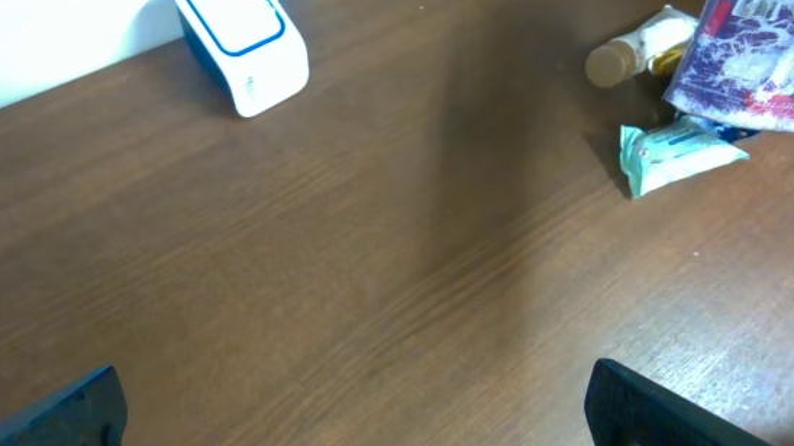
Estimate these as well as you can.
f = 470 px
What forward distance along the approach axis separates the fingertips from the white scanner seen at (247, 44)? 40.3 cm
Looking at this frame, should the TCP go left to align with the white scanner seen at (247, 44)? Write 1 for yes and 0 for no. 1
